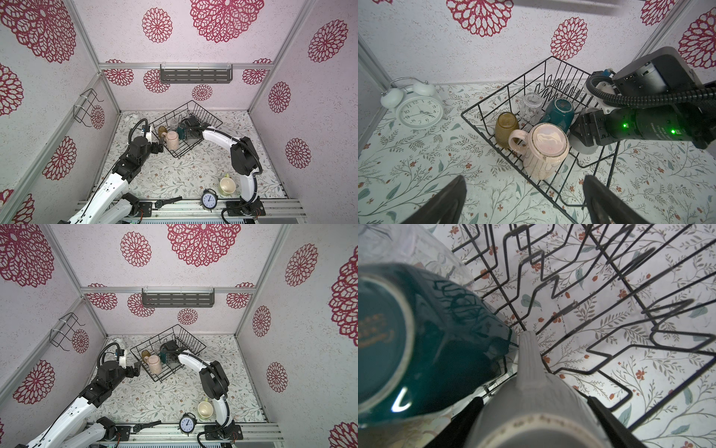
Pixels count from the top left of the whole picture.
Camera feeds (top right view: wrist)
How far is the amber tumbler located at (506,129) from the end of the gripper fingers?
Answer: 206 mm
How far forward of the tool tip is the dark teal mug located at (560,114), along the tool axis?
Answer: 206 mm
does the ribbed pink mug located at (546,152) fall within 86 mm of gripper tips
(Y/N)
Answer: N
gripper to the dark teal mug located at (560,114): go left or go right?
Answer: right
